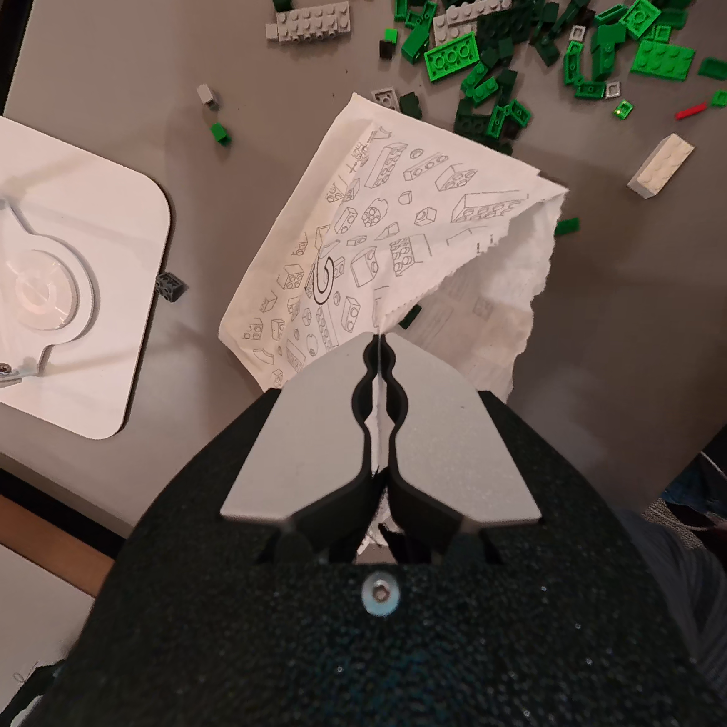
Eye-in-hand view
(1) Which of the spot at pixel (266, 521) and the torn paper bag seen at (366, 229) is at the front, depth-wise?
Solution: spot at pixel (266, 521)
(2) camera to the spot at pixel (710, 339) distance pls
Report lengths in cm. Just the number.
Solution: 22.7
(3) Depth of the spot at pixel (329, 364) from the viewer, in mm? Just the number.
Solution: 107
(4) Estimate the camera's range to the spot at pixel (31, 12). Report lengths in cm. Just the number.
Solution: 24.2
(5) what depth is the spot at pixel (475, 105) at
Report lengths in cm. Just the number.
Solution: 21.5
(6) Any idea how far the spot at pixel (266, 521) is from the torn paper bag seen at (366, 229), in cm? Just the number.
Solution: 16.6
